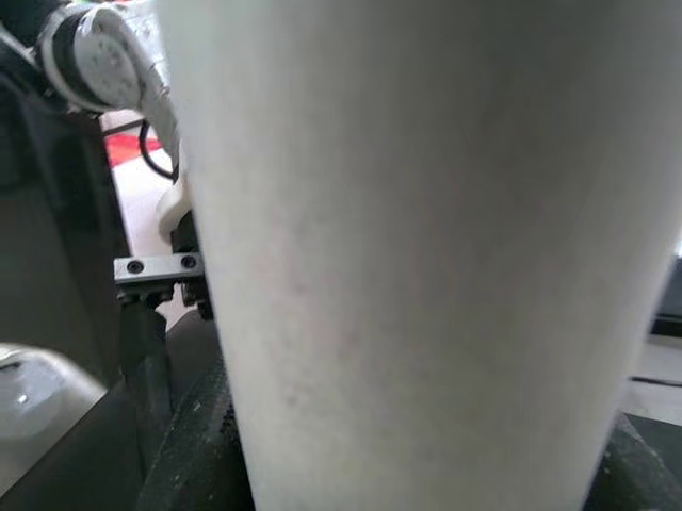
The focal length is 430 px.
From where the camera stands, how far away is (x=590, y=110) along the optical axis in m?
0.038

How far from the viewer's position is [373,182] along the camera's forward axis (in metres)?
0.040

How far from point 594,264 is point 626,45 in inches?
0.81

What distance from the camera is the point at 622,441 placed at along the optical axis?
6.4cm

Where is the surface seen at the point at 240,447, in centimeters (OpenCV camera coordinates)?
(-1.4, 2.9, 6.3)

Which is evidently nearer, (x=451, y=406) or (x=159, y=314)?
(x=451, y=406)

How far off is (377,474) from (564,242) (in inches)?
1.46

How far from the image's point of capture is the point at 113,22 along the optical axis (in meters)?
0.226

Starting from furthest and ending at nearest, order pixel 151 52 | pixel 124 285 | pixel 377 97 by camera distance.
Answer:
pixel 151 52, pixel 124 285, pixel 377 97

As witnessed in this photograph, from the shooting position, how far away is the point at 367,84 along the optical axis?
3.7 centimetres

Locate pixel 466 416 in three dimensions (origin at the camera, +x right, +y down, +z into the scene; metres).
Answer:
(0.015, 0.020, 0.051)

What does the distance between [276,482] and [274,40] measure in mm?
56

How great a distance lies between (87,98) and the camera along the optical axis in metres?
0.263

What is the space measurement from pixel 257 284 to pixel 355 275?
0.49 inches

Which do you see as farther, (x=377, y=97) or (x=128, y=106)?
(x=128, y=106)

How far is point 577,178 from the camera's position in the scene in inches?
1.58

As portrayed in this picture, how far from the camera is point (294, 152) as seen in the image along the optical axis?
0.041m

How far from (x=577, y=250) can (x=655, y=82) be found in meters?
0.017

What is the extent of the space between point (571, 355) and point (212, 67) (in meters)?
0.050

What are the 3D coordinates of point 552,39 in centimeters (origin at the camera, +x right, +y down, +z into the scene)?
(1.7, -1.7, 3.5)

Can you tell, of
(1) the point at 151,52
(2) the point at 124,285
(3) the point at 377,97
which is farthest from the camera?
(1) the point at 151,52

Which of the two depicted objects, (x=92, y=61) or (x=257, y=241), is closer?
(x=257, y=241)

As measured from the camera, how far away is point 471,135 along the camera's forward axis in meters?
0.038
